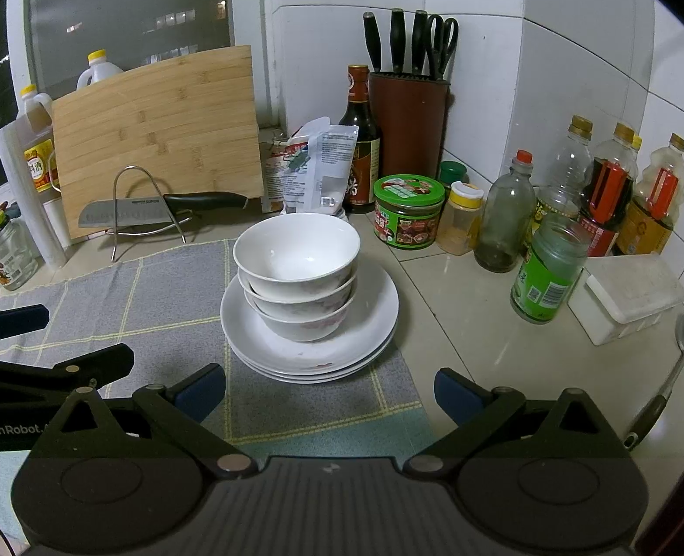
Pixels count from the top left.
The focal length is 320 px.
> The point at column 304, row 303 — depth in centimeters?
25.3
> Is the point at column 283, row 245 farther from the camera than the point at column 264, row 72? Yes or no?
No
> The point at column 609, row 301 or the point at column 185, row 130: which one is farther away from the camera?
point at column 185, row 130
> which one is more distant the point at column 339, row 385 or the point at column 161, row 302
point at column 161, row 302
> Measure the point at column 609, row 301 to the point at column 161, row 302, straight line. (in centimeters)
55.5
